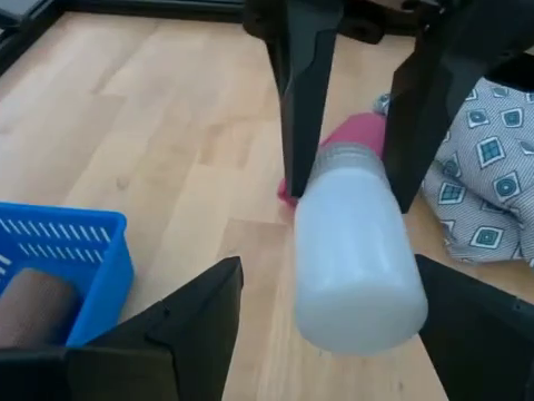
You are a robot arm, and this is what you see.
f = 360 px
### Roughly how far is the brown roll @ (x=28, y=321) from the small white bottle @ (x=362, y=304) in the actual scene?
~20.5 cm

### How wide must the gripper open to fit around the small white bottle?
~2.9 cm

### What's the camera depth reading for the small white bottle?
~8.1 cm

